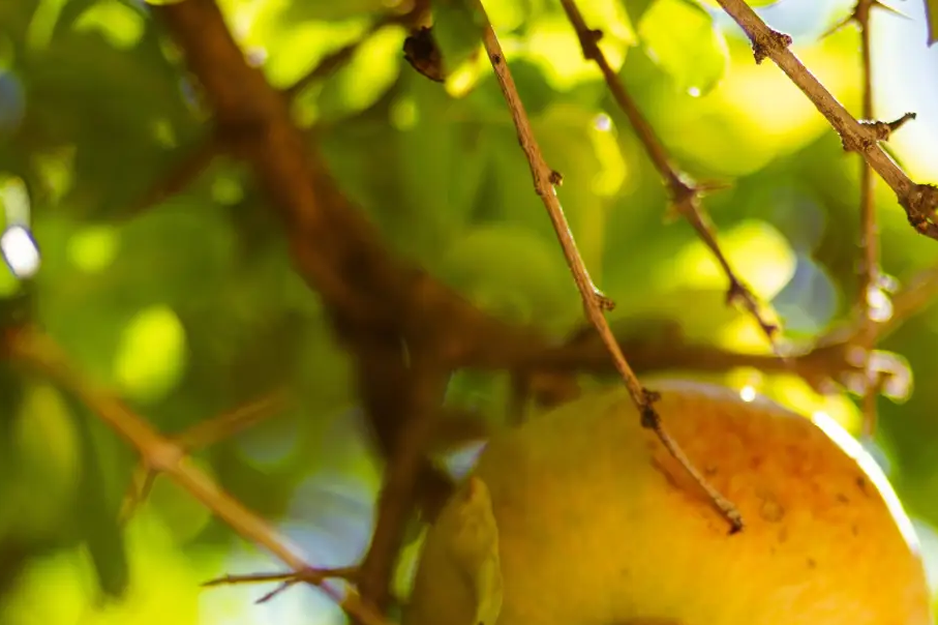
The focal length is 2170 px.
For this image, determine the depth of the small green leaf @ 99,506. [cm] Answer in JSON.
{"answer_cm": 43.1}
